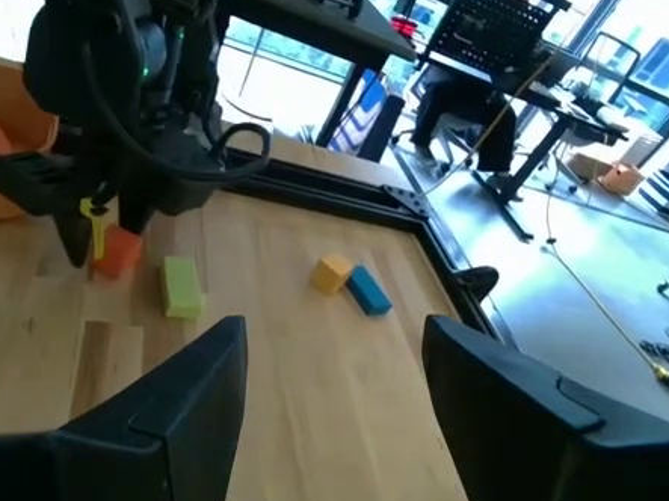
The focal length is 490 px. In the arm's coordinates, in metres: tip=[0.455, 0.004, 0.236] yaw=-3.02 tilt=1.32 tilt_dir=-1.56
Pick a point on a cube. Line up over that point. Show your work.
Cube: at (117, 249)
Spot straight below the gripper: below the picture
Offset right in the picture ≈ -0.090 m
Offset up in the picture ≈ 0.256 m
Picture right, in the arm's axes = (cos(yaw), sin(yaw)) = (cos(-3.02), sin(-3.02)) = (-0.993, -0.121)
Picture up, in the arm's axes = (-sin(yaw), cos(yaw)) = (0.121, -0.993)
Move = offset right * picture right + offset up * picture up = -0.090 * (-0.993, -0.121) + 0.256 * (0.121, -0.993) = (0.120, -0.243) m
New position = tip + move = (0.455, 0.004) + (0.120, -0.243) = (0.575, -0.239) m
Distance to move = sqrt(0.120^2 + (-0.243)^2) = 0.271 m
Already lined up (within 0.02 m)? 0.271 >= 0.02, so no
